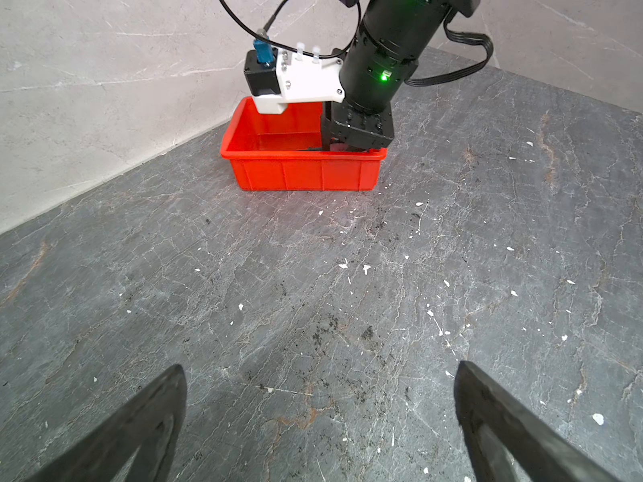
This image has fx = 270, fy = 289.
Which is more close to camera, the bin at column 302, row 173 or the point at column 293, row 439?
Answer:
the point at column 293, row 439
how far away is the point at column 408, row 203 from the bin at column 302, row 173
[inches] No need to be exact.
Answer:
approx. 5 in
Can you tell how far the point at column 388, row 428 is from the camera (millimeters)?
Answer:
approx. 212 mm
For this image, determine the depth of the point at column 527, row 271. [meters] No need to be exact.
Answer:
approx. 0.28 m
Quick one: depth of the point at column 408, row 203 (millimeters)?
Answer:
approx. 345 mm
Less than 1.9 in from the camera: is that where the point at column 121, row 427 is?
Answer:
no
